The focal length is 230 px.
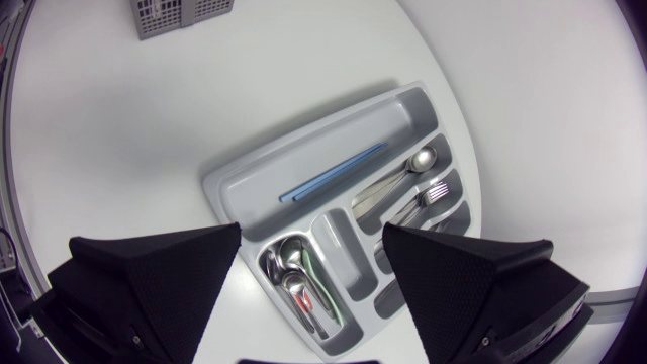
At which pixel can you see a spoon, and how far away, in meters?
(417, 163), 0.353 meters

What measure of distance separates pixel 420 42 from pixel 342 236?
49.6cm

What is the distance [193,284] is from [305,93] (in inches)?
11.03

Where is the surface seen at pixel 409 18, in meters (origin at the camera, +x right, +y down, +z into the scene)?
(0.259, -0.412, 0.485)

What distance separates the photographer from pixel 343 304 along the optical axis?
9.82 inches

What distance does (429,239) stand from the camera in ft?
0.217

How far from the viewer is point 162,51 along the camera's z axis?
0.220 metres

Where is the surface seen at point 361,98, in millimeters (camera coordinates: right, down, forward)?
(74, -112, 343)

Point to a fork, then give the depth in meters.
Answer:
(434, 192), 0.366 meters

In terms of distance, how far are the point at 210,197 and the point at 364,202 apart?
0.657 feet

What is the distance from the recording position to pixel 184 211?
21.6 cm

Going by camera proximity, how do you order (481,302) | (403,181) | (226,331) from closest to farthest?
(481,302) < (226,331) < (403,181)

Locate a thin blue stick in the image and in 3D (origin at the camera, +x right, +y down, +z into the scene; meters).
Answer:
(334, 172), at (0.025, 0.003, 0.294)

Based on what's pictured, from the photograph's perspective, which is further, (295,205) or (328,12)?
(328,12)

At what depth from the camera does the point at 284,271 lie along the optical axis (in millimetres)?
239

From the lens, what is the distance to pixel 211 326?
204 millimetres

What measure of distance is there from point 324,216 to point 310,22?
0.306 meters

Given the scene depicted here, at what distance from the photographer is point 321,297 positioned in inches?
10.10

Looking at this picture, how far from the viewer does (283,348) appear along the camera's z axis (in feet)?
0.769

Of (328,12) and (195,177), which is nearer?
(195,177)

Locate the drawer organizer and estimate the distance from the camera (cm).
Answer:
(254, 187), 25.2 cm
